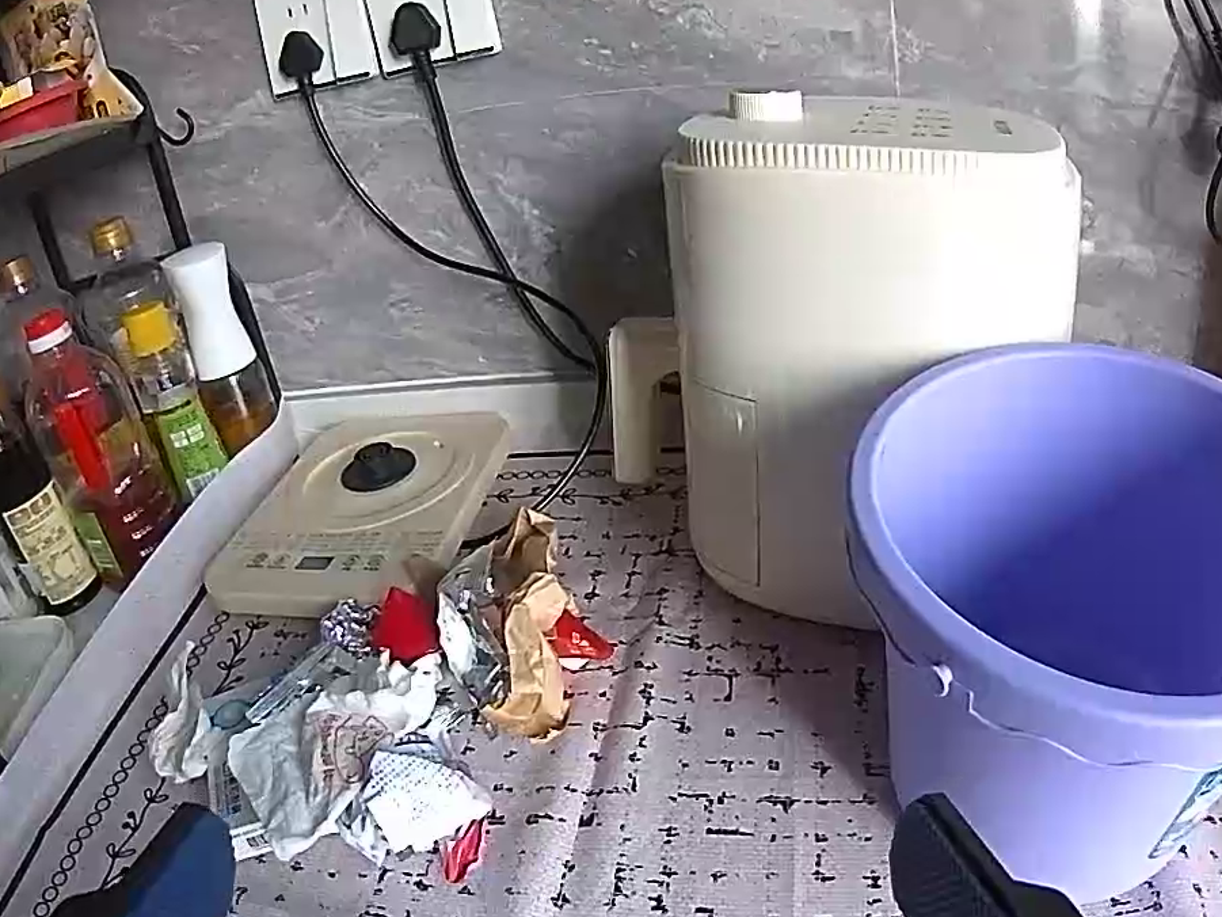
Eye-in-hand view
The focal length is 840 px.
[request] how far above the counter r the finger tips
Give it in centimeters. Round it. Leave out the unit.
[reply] 21
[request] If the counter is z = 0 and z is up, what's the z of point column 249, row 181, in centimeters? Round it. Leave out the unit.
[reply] 25
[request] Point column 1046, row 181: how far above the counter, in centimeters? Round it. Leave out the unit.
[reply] 25
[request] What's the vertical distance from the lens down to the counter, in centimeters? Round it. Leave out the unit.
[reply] 31
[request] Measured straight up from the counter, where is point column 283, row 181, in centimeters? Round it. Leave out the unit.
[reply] 24
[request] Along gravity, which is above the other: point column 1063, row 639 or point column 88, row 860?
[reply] point column 1063, row 639
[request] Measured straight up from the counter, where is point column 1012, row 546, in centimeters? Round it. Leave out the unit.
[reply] 9
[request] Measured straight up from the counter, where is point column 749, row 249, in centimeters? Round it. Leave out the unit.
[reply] 21
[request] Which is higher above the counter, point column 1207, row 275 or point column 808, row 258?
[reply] point column 808, row 258
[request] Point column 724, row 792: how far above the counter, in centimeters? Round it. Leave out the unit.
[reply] 0
